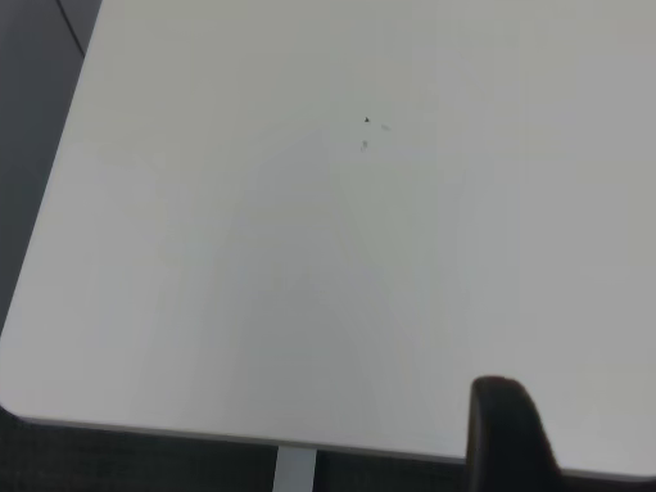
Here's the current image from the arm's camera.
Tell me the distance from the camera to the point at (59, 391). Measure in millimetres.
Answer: 482 mm
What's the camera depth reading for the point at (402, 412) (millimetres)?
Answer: 465 mm
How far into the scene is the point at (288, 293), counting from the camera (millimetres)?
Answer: 505 mm
